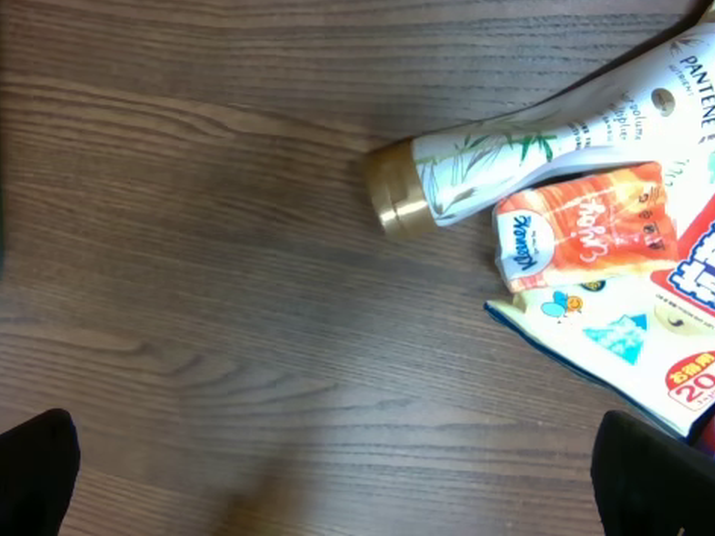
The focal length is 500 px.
Q: What is the forward (approach-axis) distance from the jaw tips to the white Pantene tube seen at (680, 105)? Round it. Reply in plain English.
A: I'd say 0.14 m.
Q: Left of the end effector or right of it, where's the white Pantene tube seen at (680, 105)? Reply in plain English.
A: It's right for the white Pantene tube seen at (680, 105).
Q: Fingertips: closer than 0.1 m to the packet seen at (586, 231)? Reply YES or NO.
A: NO
